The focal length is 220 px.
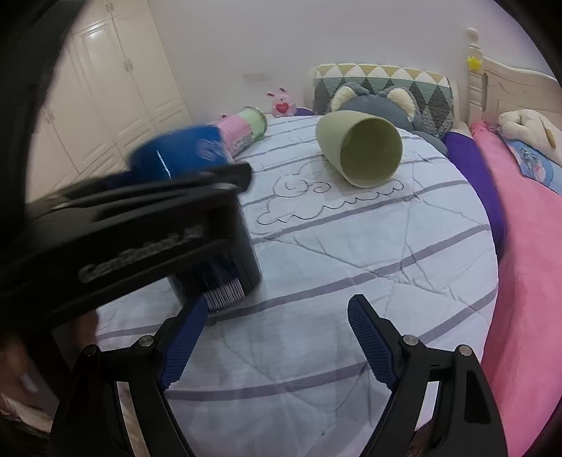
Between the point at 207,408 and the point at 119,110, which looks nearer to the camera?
the point at 207,408

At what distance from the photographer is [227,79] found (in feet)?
4.206

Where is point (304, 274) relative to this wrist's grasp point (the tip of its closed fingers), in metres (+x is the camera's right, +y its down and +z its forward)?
(0.020, -0.012, 0.031)

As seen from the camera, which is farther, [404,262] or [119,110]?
[119,110]

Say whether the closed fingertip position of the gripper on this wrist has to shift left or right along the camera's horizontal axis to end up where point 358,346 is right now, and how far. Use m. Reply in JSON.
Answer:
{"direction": "right", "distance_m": 0.049}

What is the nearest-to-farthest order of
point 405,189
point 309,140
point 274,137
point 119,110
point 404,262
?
point 404,262, point 405,189, point 309,140, point 274,137, point 119,110

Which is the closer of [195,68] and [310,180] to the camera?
[310,180]

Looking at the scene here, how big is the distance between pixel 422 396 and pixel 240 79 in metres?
1.734

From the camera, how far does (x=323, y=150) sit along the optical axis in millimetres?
252

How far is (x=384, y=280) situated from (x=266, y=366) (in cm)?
9.9

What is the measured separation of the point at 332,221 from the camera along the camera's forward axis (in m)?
0.191

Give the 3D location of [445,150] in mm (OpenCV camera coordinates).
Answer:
(565, -301, 510)

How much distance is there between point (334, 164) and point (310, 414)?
0.732 feet

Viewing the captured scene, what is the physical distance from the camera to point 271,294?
0.511ft

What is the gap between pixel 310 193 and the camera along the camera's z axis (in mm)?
226

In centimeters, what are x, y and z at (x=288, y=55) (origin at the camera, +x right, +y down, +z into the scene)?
(7.2, -110.0, 93.8)

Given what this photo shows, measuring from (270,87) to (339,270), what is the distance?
1.480 m

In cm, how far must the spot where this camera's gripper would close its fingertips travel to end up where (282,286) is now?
2.9

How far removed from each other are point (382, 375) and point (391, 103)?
90.4cm

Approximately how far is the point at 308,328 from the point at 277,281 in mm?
45

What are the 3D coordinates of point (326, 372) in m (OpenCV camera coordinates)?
(0.030, 0.077, 0.109)

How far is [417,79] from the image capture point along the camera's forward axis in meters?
0.583

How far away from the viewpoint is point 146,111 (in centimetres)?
143.2

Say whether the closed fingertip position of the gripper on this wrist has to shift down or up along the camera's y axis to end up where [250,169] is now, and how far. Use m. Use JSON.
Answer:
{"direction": "up", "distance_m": 0.078}

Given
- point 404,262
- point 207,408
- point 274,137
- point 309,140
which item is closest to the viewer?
point 207,408

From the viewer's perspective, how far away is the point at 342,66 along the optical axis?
30.42 inches

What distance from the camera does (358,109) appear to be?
27.69 inches
